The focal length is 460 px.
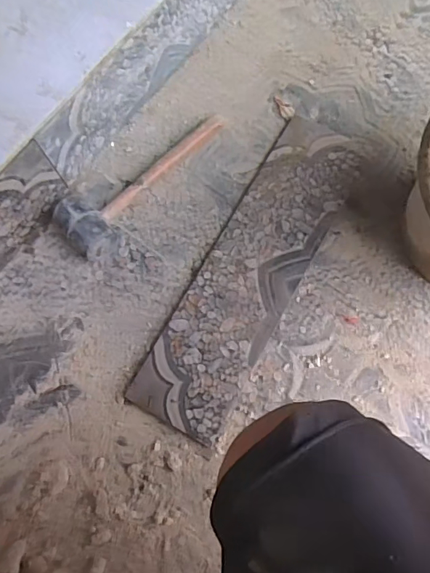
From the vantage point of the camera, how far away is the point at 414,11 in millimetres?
774

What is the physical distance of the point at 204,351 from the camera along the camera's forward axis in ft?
2.044

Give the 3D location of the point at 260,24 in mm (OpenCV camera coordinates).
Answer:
(76, -442, 768)

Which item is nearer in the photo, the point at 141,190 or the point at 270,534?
the point at 270,534

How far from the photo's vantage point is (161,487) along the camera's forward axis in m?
0.590

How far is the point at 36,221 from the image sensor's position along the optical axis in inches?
26.65

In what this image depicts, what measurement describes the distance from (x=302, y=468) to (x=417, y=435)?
43.7cm

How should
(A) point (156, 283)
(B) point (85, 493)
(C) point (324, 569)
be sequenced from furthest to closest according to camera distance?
(A) point (156, 283) → (B) point (85, 493) → (C) point (324, 569)

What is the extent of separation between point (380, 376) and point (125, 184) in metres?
0.462

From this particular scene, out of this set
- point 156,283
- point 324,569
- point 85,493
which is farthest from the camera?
point 156,283

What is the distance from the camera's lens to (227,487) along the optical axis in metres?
0.267

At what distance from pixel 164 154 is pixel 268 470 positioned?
552mm

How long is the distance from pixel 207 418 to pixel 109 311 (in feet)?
0.668

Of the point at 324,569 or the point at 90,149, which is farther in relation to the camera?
the point at 90,149

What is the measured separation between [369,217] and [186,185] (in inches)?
11.07

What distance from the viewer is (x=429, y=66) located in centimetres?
74.4

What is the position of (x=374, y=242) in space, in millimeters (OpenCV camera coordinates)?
(237, -65, 675)

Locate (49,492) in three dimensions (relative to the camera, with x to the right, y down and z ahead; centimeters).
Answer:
(-21.2, 26.4, 58.4)

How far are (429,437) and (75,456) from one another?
1.534 feet

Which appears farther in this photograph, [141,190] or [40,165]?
[141,190]

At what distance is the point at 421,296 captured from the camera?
652 mm

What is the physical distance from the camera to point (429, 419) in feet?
2.000

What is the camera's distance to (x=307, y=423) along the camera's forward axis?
0.263m
